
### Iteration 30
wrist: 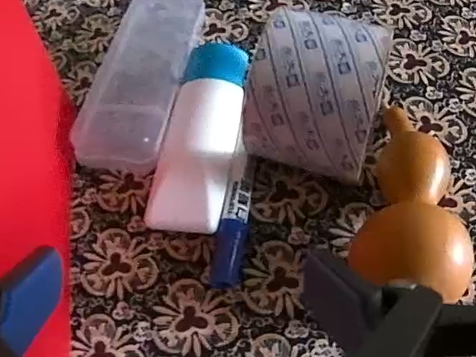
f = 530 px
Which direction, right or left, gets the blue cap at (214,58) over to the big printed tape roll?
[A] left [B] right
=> [B] right

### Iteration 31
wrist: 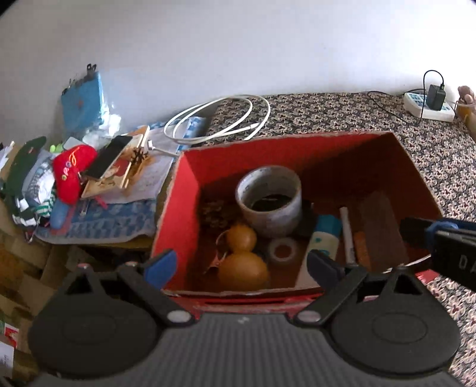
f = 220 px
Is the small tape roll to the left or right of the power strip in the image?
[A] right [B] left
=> [B] left
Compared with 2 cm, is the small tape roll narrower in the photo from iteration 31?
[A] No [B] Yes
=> [A] No
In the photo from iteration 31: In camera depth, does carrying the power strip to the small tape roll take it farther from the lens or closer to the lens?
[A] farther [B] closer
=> [B] closer
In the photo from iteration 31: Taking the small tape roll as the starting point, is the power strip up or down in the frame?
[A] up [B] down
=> [A] up
